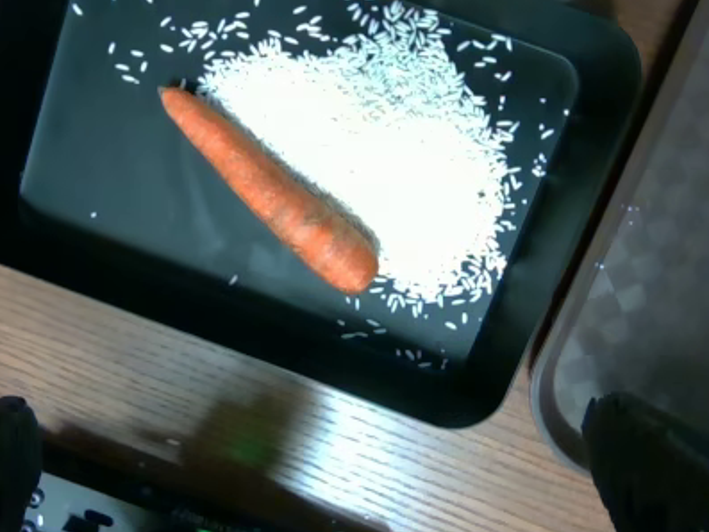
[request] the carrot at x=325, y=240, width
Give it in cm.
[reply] 2.4
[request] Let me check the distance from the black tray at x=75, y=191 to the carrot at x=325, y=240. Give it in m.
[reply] 0.135
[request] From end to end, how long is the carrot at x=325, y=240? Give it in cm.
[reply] 13.6
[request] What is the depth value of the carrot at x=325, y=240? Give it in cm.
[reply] 26.7
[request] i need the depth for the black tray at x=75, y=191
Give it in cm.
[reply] 30.1
